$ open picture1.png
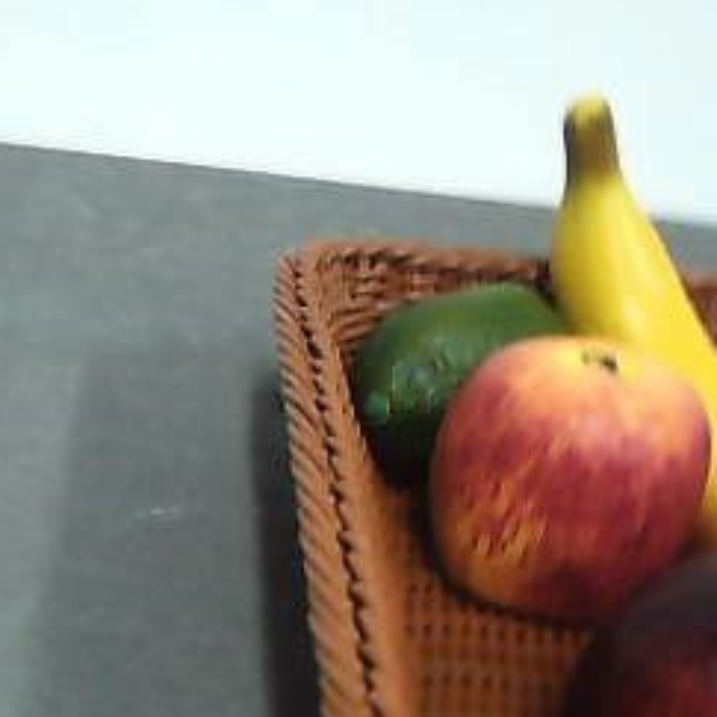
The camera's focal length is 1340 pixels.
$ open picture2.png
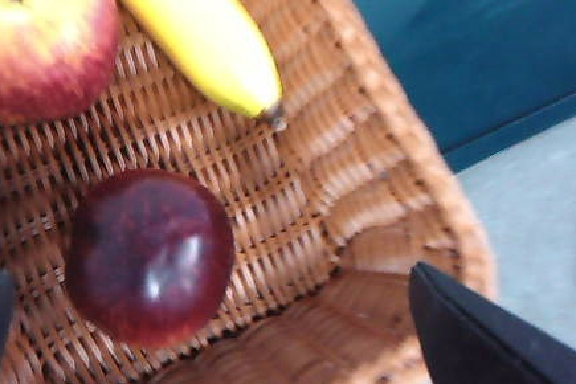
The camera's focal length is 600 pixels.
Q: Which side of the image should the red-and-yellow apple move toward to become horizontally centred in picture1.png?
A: left
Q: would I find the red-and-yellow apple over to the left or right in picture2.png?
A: left
